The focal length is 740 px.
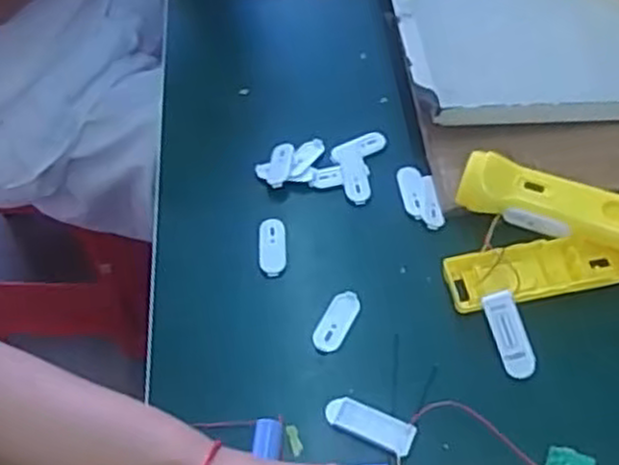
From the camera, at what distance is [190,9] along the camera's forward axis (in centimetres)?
74.2

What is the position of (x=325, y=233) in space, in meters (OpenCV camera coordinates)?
(0.012, 0.001, 0.573)

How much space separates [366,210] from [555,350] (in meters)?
0.174

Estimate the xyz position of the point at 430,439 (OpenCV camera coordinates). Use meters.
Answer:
(0.077, 0.132, 0.479)

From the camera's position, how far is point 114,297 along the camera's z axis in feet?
3.680

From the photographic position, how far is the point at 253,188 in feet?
1.968

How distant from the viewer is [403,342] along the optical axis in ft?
1.721

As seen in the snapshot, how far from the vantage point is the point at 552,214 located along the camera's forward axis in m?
0.546

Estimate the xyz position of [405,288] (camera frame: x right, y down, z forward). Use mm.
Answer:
(70, 41, 548)

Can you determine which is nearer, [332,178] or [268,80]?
[332,178]

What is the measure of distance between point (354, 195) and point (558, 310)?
17.5 cm

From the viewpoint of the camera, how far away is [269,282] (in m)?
0.551

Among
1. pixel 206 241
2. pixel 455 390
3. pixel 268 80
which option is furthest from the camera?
pixel 268 80

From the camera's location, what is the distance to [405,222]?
581 millimetres

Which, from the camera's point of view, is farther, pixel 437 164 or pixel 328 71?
pixel 328 71

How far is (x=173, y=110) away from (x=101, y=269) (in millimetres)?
529

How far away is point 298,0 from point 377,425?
44.1cm

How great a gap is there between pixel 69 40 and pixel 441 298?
1.713 feet

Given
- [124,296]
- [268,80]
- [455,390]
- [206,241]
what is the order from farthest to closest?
[124,296] > [268,80] > [206,241] > [455,390]

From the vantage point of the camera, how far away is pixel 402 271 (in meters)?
0.557

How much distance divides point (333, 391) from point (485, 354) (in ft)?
0.355

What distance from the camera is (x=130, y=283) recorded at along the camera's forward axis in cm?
112.4

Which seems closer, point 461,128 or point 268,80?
point 461,128
